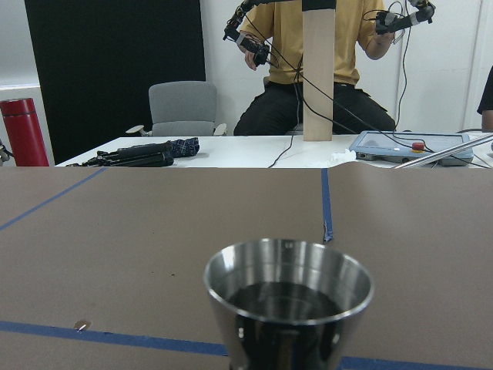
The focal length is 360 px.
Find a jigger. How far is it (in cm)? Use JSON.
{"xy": [290, 300], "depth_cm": 23.5}
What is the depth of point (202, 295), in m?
0.308
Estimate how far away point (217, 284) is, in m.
0.231
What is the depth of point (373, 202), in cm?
46.5
